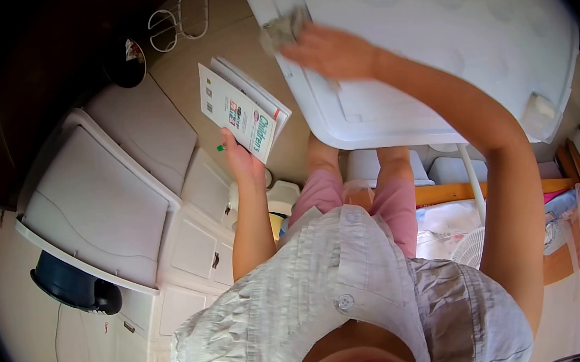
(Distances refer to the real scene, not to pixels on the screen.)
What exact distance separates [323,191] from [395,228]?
8.52 inches

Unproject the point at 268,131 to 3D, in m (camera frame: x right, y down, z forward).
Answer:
(-0.035, -0.083, 0.347)

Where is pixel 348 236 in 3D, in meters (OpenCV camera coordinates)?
(0.052, 0.049, 0.180)

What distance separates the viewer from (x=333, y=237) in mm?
198

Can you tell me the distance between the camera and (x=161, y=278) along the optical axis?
87.4 centimetres

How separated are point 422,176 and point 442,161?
272mm

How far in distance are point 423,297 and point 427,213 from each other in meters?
0.77

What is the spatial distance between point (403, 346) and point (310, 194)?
0.49 metres

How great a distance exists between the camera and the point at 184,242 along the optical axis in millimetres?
1057

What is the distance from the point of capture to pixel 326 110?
1.425 feet

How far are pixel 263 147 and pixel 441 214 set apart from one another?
806 millimetres

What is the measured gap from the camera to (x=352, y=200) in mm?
870

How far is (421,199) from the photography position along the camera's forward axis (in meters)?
0.83

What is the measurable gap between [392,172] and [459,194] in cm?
54.0

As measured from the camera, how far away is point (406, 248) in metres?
0.44

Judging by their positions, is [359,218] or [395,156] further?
[395,156]

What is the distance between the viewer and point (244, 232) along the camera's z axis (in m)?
0.41

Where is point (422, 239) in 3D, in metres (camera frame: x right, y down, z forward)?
(0.581, 0.250, 0.787)

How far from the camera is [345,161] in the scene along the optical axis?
3.859 feet
